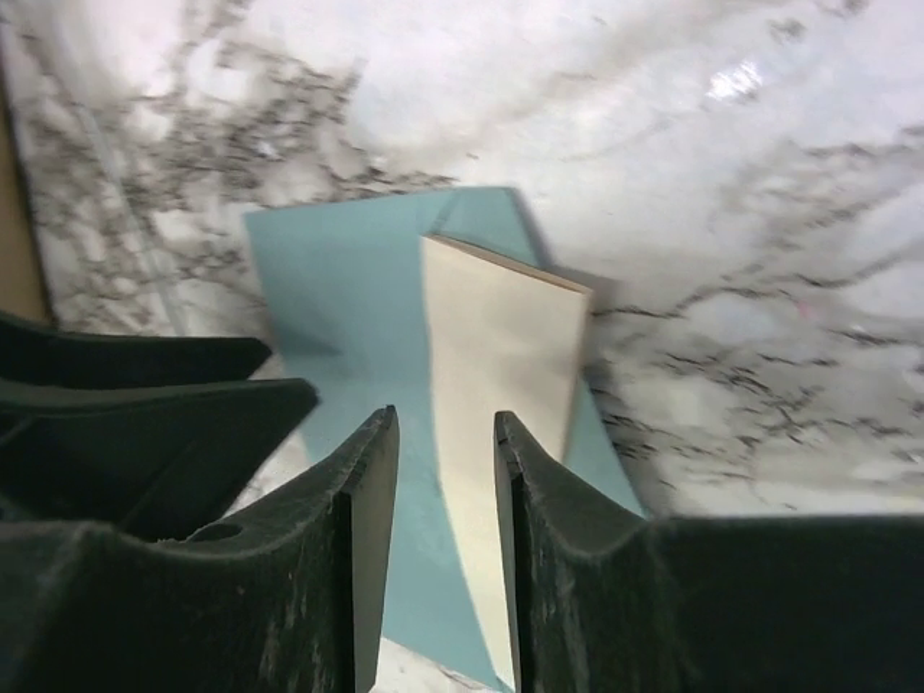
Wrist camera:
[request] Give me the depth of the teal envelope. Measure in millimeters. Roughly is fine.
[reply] about 218 millimeters
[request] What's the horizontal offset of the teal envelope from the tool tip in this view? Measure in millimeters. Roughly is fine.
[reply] left 43 millimeters
